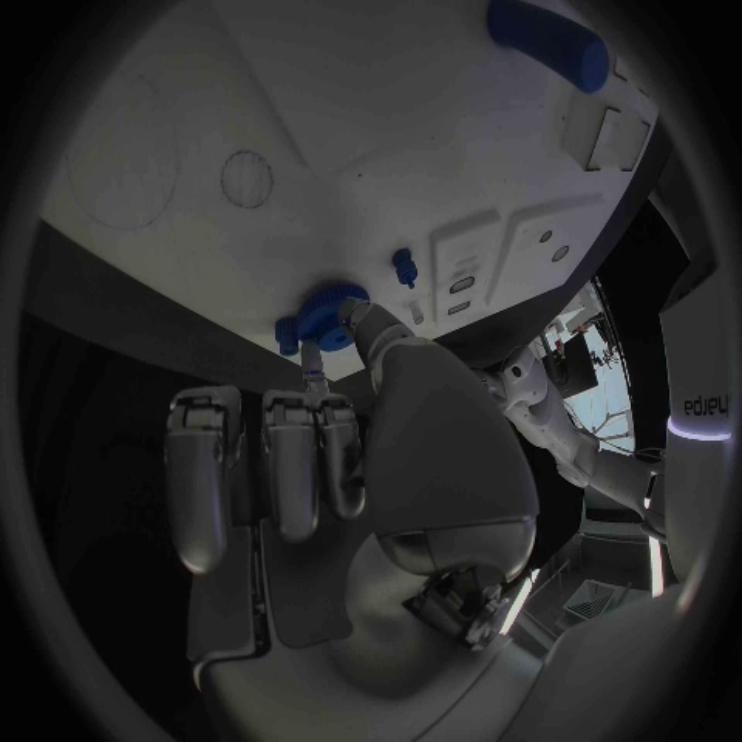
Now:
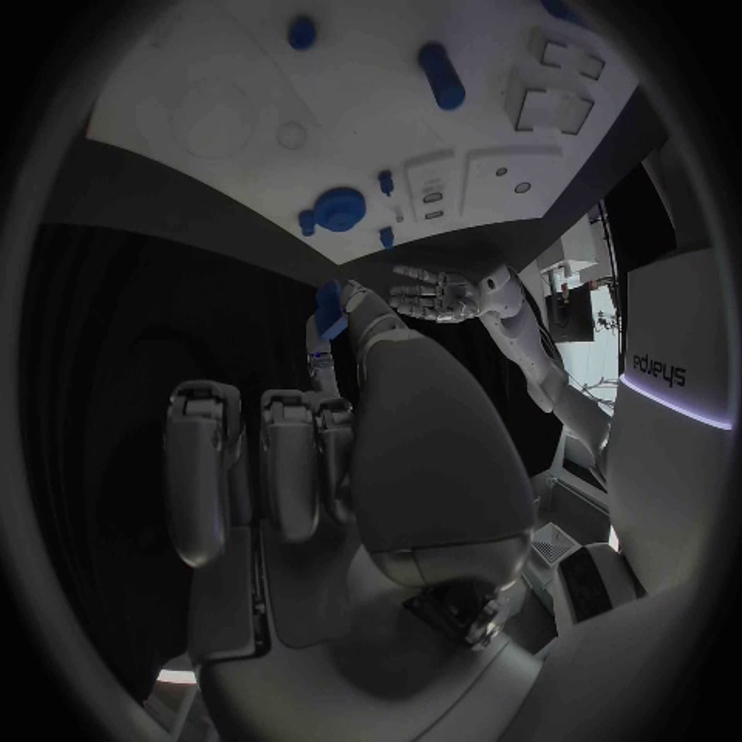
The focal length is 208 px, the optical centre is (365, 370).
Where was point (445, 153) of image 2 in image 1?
[488, 216]
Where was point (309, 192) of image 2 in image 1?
[290, 286]
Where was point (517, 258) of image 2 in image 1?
[526, 333]
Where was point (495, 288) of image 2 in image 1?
[522, 375]
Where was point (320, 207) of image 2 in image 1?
[306, 318]
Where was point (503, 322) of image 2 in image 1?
[531, 410]
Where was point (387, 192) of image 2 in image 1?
[408, 282]
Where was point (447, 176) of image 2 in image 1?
[485, 252]
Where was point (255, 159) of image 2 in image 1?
[193, 233]
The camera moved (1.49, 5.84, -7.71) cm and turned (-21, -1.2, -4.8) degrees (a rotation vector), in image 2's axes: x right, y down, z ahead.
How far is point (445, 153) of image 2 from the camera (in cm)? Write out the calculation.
In image 1: (488, 216)
Lens distortion: too large to triangulate
Depth by eye ≈ 15.0 cm
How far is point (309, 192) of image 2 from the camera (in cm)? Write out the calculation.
In image 1: (290, 286)
Lens distortion: too large to triangulate
Depth by eye ≈ 18.5 cm
